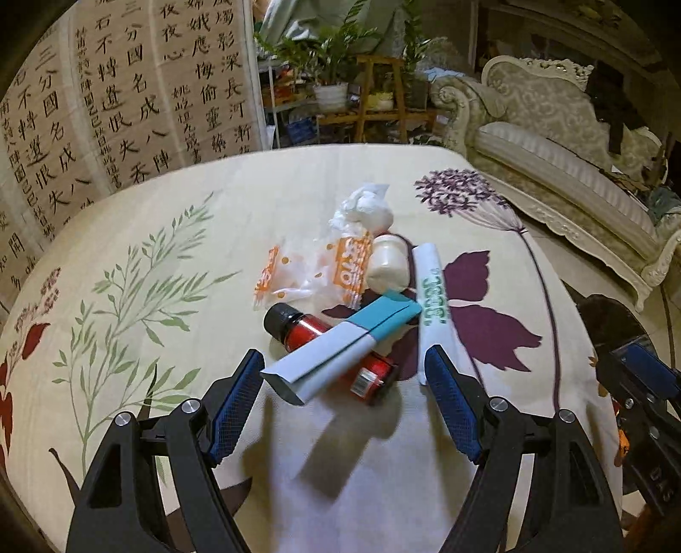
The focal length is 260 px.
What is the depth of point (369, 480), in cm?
9.2
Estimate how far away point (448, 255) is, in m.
0.18
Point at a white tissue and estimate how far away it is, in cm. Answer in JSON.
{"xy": [367, 208], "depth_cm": 16.2}
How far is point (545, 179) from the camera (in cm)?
95.9
